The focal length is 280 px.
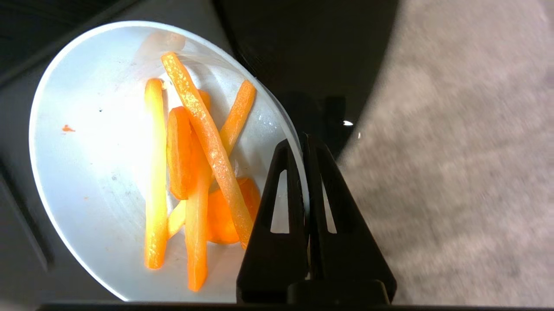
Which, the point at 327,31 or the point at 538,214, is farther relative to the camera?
the point at 538,214

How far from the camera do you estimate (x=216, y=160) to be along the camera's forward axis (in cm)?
12.0

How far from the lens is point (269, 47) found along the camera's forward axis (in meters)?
0.28

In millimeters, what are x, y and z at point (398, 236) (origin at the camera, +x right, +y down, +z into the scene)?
(315, 207, 723)

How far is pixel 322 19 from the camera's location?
271mm

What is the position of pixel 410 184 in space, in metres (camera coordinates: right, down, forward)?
(0.336, 0.069, 0.697)

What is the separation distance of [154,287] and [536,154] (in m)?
0.83

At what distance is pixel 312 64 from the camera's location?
27.9 cm

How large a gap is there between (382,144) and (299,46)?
489 millimetres

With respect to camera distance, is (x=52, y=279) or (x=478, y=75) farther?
(x=478, y=75)

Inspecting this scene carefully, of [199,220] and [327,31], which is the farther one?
[327,31]

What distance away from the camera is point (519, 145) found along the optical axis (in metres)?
0.64

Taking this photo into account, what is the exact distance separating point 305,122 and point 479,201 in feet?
2.04

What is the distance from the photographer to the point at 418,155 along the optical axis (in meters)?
0.68

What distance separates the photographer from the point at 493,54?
2.050 feet

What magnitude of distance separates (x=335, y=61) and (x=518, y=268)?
2.522 feet

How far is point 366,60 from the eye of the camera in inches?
10.51

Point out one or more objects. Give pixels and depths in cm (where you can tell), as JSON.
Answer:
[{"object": "dish", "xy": [86, 142]}, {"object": "scraps", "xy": [190, 172], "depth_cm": 11.7}]
